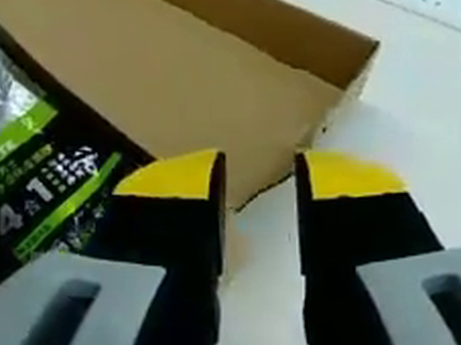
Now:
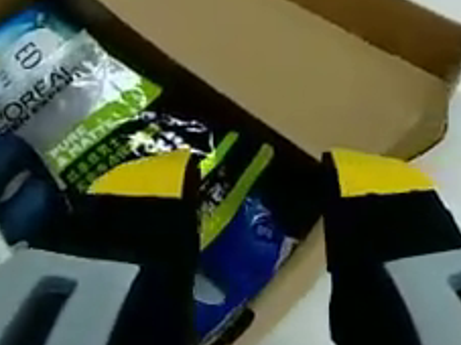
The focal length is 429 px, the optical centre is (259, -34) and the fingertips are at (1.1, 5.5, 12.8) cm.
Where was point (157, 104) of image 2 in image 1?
[50, 127]
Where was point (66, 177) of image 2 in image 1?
out of view
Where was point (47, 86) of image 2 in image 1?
out of view
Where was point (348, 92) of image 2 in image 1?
[243, 106]
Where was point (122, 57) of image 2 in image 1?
[27, 81]
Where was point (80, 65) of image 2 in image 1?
out of view
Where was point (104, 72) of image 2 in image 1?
[9, 95]
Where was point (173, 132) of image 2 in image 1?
[63, 154]
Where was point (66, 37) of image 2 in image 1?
out of view
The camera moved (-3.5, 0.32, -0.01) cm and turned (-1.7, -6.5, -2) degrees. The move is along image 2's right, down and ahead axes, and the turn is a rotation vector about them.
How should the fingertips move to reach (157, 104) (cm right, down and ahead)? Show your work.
Same point in image 1: (50, 127)
Lens distortion: too large to triangulate
Depth by eye ≈ 20.3 cm
Right of the camera ≈ -5.1 cm
Down from the camera ≈ 6.9 cm
From the fingertips = (right, down, depth) - fingertips = (-5.1, 6.9, 20.3) - (1.1, 5.5, 12.8) = (-6.2, 1.4, 7.5) cm
Is that point where the fingertips would close? no
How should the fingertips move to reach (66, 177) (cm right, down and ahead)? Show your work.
Same point in image 1: out of view, so can't triangulate
Depth by eye ≈ 16.7 cm
Right of the camera ≈ -9.0 cm
Down from the camera ≈ 9.8 cm
From the fingertips = (right, down, depth) - fingertips = (-9.0, 9.8, 16.7) - (1.1, 5.5, 12.8) = (-10.1, 4.3, 3.9) cm
Is that point where the fingertips would close? no
